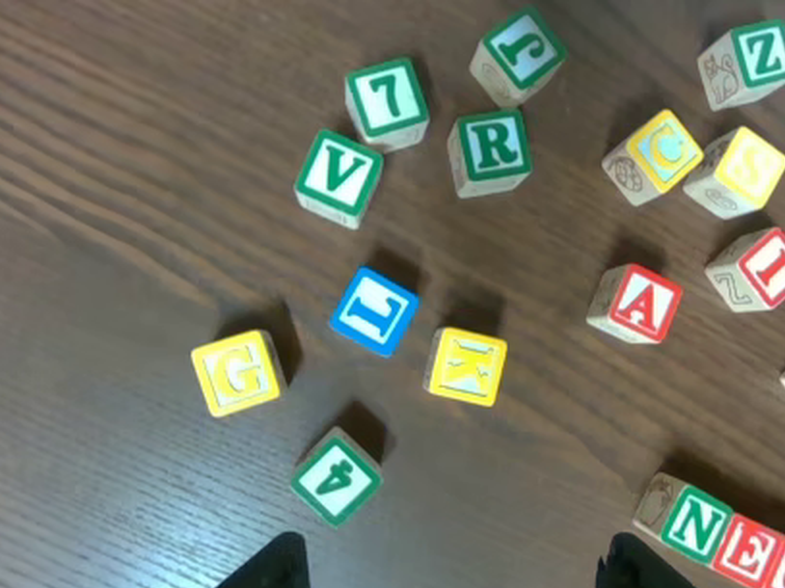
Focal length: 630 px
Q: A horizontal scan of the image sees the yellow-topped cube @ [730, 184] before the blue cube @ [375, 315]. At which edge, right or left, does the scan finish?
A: left
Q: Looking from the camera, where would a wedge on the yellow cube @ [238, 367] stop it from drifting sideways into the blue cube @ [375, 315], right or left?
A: right
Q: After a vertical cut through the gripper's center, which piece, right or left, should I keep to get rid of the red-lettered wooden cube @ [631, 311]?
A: left
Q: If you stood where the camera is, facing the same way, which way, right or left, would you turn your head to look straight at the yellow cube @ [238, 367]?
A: left
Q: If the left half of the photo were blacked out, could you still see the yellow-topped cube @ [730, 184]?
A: yes
